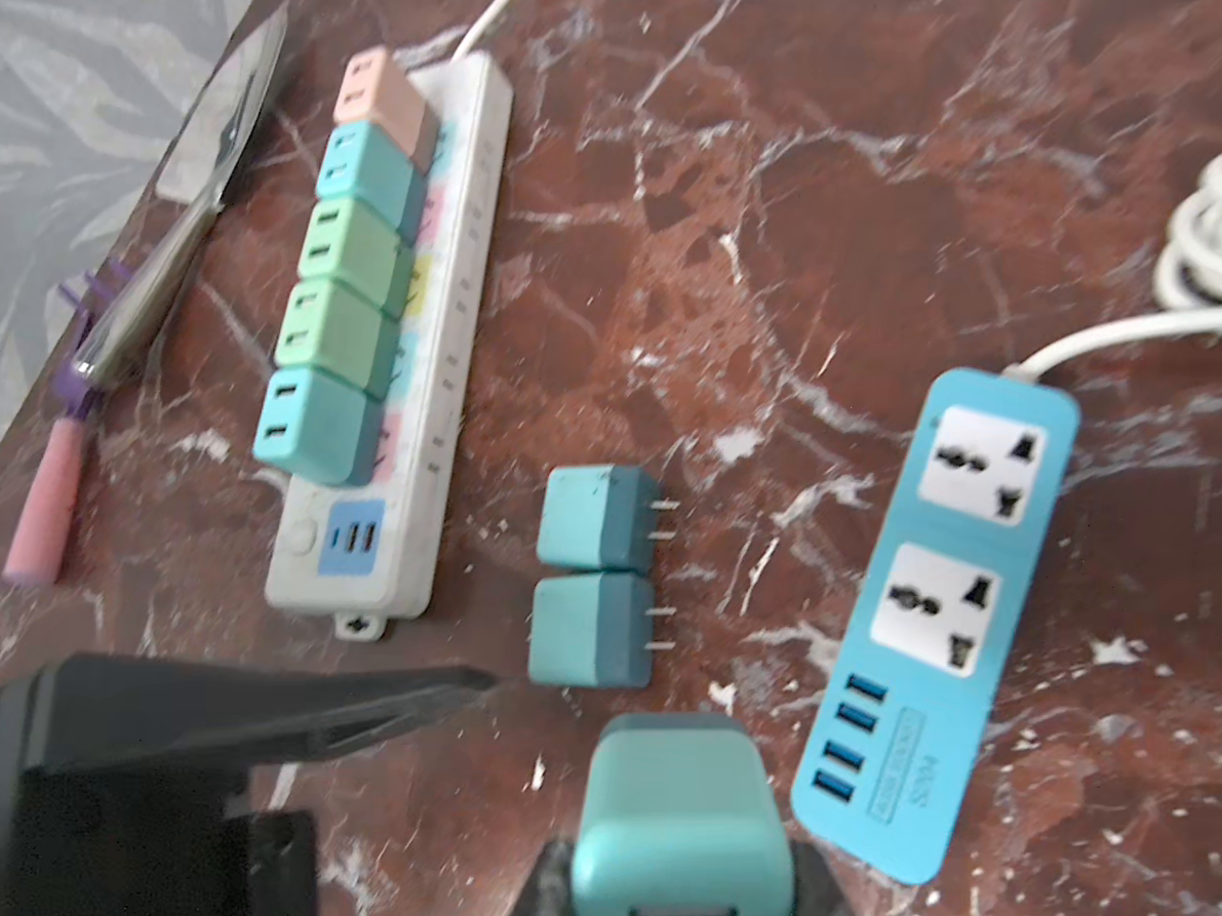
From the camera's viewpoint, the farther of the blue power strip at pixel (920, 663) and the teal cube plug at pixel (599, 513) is the teal cube plug.
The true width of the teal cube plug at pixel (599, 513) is 5.0 cm.
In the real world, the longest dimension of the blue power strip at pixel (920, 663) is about 15.9 cm.
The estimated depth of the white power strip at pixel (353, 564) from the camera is 32.5 cm.
